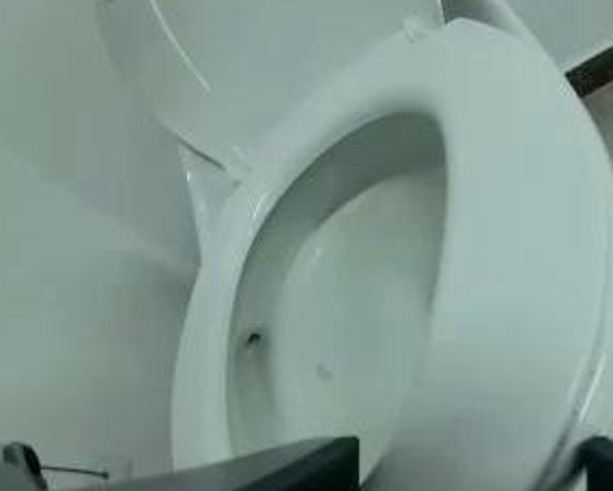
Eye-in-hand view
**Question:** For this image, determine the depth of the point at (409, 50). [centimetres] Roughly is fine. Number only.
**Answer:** 26

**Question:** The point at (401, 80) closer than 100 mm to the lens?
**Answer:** No.

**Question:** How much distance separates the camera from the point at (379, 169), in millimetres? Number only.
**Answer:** 349

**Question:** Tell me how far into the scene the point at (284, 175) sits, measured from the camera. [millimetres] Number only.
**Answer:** 345

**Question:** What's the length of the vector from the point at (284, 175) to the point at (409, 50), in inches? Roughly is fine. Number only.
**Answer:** 7

